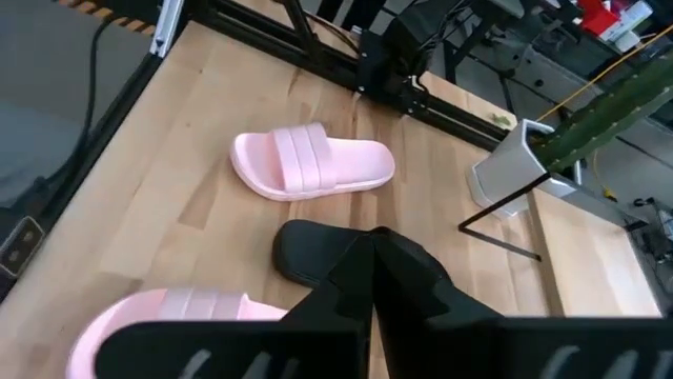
Operator: Measure how far the pink slide located at [298, 164] and the black slide located at [311, 243] are from each other. [cm]
Robot: 10.3
Operator: Camera distance of the pink slide located at [298, 164], in cm?
Robot: 44.0
Operator: Estimate the distance from the camera to the black slide located at [311, 243]. [cm]
Robot: 41.6
Operator: Is the pink slide located at [298, 164]'s width under 6 centimeters? Yes or no?
Robot: No.
